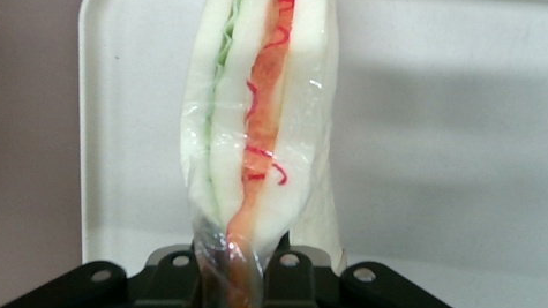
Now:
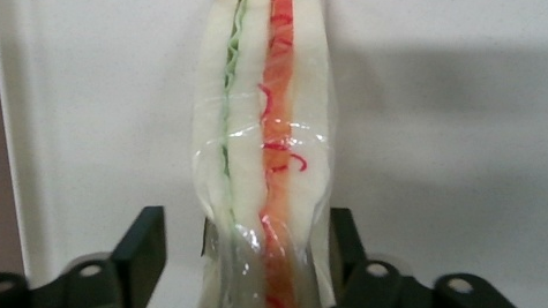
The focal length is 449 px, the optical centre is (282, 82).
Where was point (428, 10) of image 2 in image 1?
[454, 97]
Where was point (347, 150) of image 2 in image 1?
[378, 205]
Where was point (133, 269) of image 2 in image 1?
on the gripper
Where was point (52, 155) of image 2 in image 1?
[117, 192]
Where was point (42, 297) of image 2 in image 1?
on the gripper
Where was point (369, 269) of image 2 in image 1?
on the gripper
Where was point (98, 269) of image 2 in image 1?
on the gripper
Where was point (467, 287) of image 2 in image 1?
on the gripper
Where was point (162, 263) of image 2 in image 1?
on the gripper
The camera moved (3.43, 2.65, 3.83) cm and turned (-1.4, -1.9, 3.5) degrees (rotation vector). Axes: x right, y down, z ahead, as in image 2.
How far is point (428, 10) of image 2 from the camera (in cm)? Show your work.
Match in image 1: (454, 97)
Lens distortion: small
With the camera's turn undone = (454, 97) rotated by (1.4, 1.9, -3.5) degrees = (472, 75)
Shift in y = 75 - 10 = 65 px
Pixels from centre = 75 - 82 = -7 px
Depth = (focal length * move down - pixels from centre * move ahead) / shift = (449 * 2.65 - (-7) * 3.83) / 65 = (1189.85 - (-26.81)) / 65 = 1216.66 / 65 = 18.7 cm
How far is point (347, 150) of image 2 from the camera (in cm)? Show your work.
Match in image 1: (378, 205)
Lens distortion: small
With the camera's turn undone = (378, 205) rotated by (1.4, 1.9, -3.5) degrees = (400, 188)
Shift in x = 400 - 347 = 53 px
Pixels from centre = 400 - 282 = 118 px
Depth = (focal length * move right - pixels from centre * move ahead) / shift = (449 * 3.43 - 118 * 3.83) / 53 = (1540.07 - 451.94) / 53 = 1088.13 / 53 = 20.5 cm
